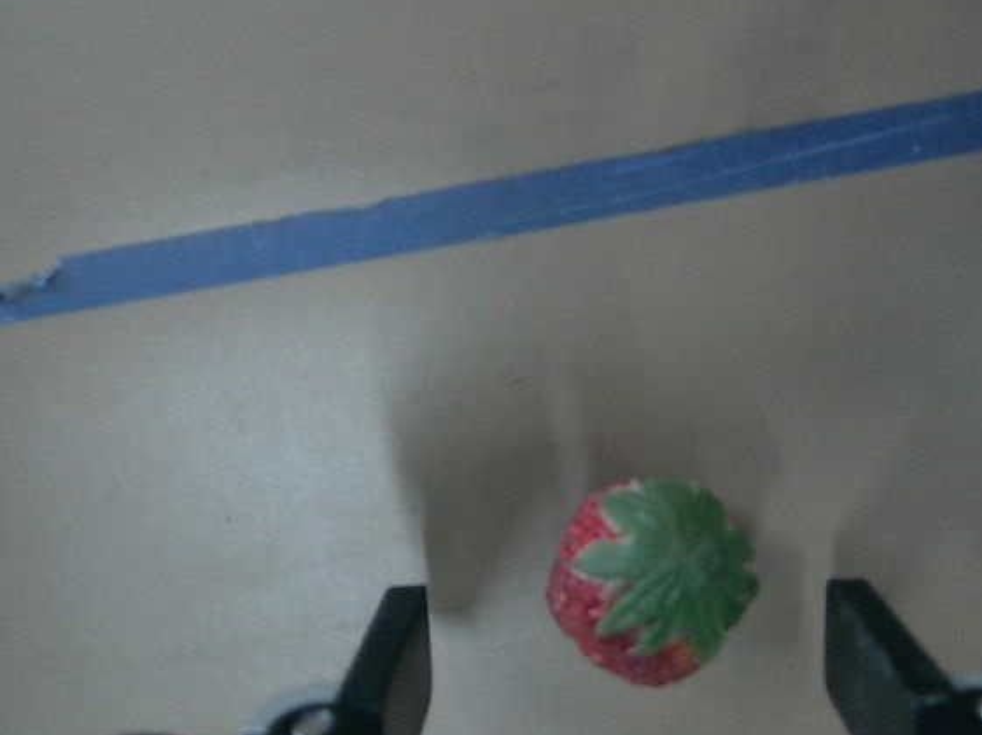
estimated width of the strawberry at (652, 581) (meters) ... 0.029
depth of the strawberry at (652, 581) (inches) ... 4.8
